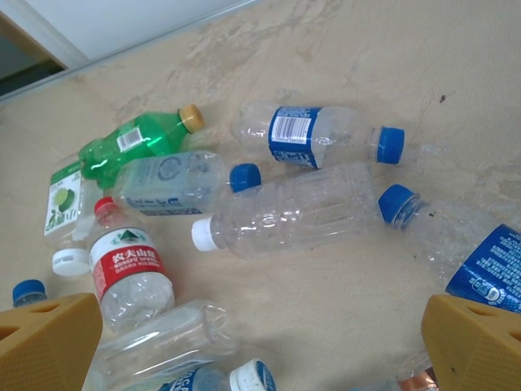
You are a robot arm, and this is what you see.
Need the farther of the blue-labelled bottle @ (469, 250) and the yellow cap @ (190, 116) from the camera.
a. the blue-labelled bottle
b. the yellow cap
b. the yellow cap
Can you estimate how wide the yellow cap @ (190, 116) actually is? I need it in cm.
2.5 centimeters
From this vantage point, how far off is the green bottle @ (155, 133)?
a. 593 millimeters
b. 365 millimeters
b. 365 millimeters
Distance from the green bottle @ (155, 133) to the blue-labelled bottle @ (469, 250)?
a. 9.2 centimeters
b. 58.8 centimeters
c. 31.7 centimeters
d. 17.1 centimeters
c. 31.7 centimeters
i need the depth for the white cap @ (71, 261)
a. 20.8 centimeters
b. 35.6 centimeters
b. 35.6 centimeters
